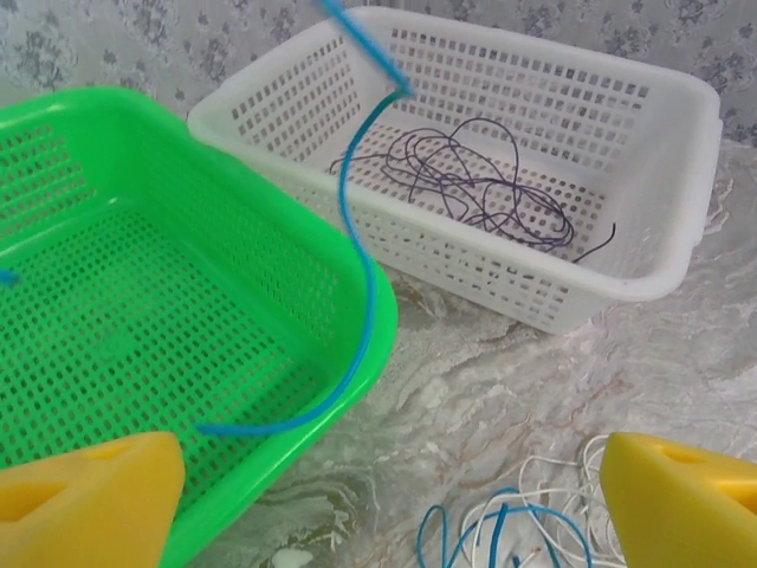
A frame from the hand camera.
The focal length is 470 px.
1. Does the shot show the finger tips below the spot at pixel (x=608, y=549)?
No
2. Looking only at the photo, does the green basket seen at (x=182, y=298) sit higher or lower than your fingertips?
Higher
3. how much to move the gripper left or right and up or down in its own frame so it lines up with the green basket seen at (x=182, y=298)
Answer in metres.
0.160 metres left; 0.093 metres down
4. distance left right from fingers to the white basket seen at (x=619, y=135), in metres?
0.208 metres right
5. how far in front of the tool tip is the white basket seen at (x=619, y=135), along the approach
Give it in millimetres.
Approximately 369 millimetres
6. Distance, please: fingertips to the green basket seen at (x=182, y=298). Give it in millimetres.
Approximately 310 millimetres
